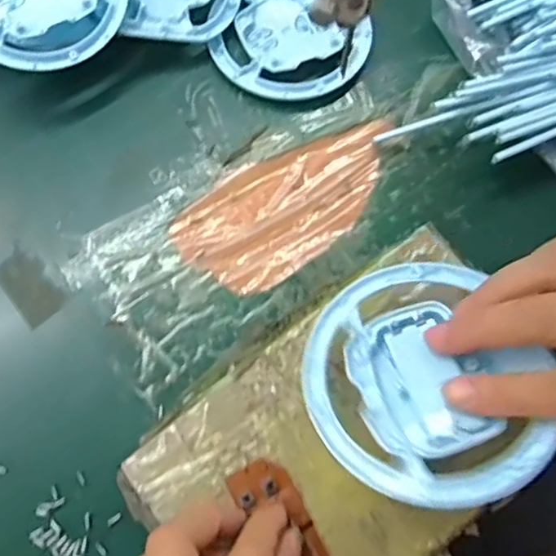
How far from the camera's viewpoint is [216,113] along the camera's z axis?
0.377 m

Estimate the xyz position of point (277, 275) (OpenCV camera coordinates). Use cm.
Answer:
(-0.1, -0.2, 35.0)

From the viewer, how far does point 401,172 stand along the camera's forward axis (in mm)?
376

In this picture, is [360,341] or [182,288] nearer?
[360,341]

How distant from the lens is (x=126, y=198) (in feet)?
1.174

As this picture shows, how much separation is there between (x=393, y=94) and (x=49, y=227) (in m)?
0.230

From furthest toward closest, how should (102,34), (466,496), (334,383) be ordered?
(102,34), (334,383), (466,496)

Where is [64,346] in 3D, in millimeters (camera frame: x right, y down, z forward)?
(-117, 37, 330)

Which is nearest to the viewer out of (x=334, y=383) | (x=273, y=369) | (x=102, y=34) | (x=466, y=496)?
(x=466, y=496)

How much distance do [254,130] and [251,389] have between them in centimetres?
16.1

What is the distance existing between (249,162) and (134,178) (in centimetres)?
7.1

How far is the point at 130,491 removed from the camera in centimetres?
29.4

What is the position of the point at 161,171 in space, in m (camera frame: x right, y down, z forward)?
(-0.071, -0.065, 0.362)

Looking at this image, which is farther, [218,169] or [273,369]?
[218,169]

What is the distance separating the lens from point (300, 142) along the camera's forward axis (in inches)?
14.84

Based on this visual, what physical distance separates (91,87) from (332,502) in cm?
29.6

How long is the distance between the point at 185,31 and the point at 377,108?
131mm

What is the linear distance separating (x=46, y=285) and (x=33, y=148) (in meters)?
0.108

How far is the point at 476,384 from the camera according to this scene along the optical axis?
260 mm

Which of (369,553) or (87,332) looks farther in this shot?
(87,332)

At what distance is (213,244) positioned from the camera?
0.353 metres

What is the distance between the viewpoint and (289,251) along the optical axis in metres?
0.355

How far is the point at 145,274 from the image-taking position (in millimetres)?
345
